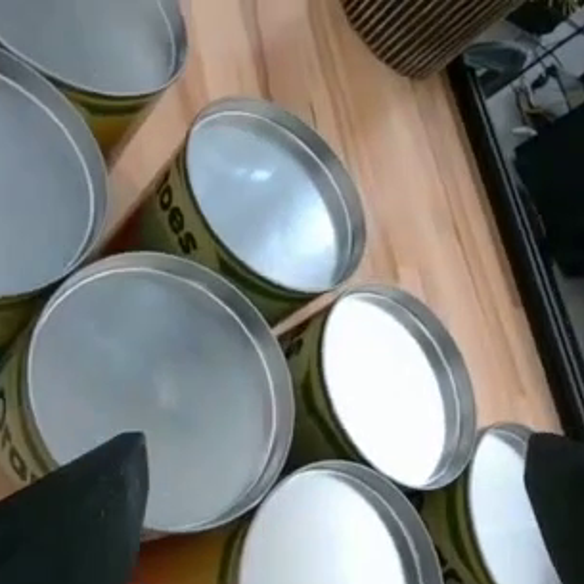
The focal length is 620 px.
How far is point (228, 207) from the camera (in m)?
0.184
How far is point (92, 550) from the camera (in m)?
0.081
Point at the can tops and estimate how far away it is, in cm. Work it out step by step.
Location: (159, 393)
Endpoints: (49, 305), (278, 471)
Span in pixels = sqrt((278 - 49)^2 + (471 - 305)^2) = 283 px
True span ≈ 6.8 cm
Distance from the camera = focal length * true span / span in pixels = 620 * 6.8 / 283 = 14.9 cm
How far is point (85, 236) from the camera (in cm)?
15.1
